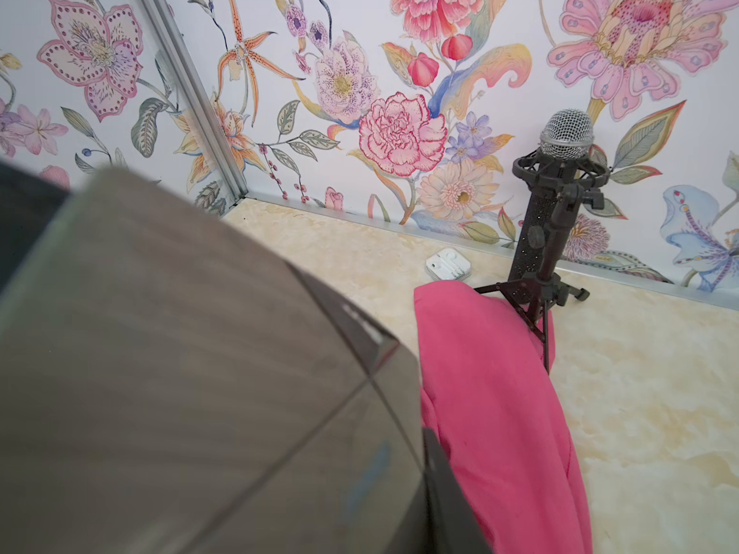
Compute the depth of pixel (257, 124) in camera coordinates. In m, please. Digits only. 0.649
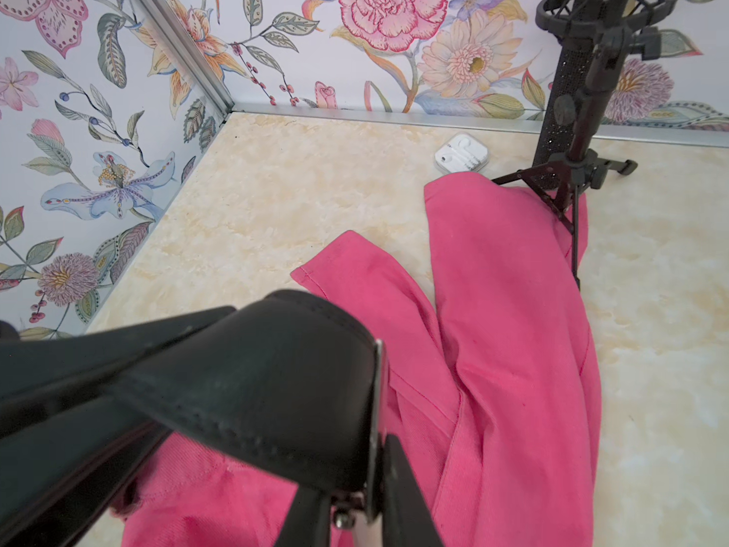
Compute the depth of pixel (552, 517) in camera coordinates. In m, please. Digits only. 0.264
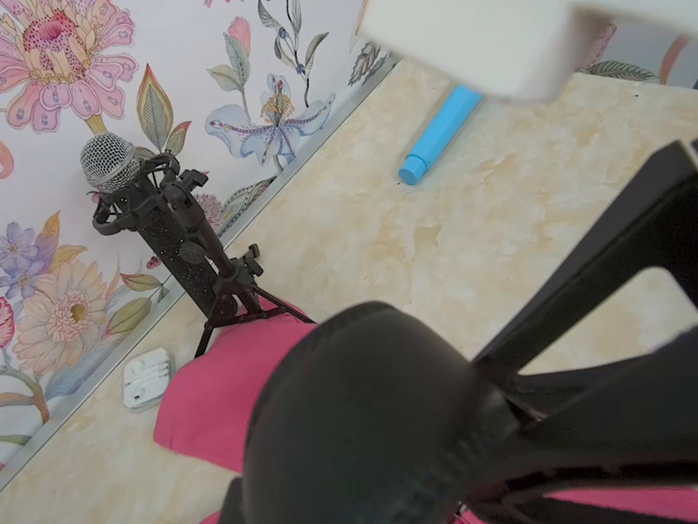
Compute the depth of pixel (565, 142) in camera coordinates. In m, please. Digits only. 0.547
